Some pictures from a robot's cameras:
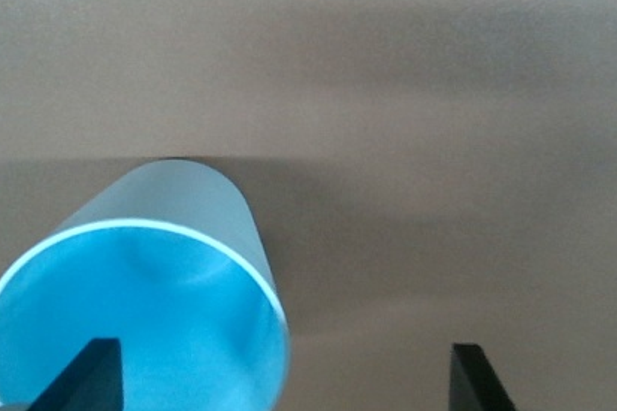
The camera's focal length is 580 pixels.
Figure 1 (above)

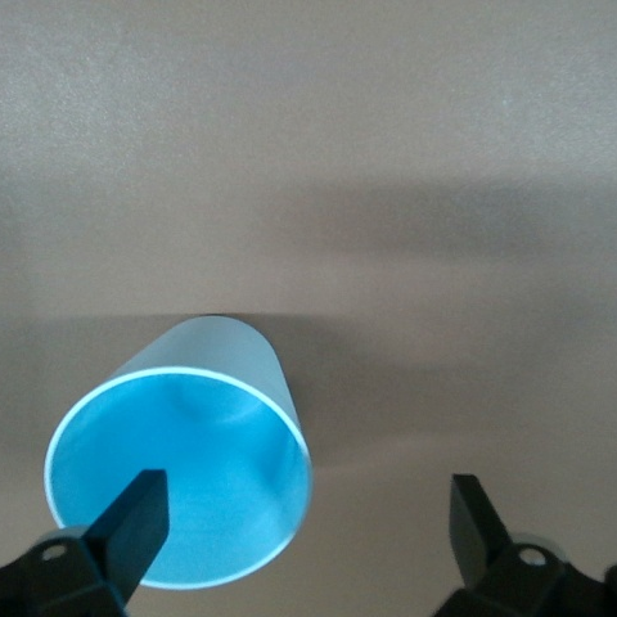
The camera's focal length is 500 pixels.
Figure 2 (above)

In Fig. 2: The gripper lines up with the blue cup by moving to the left.
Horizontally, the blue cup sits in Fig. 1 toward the left.
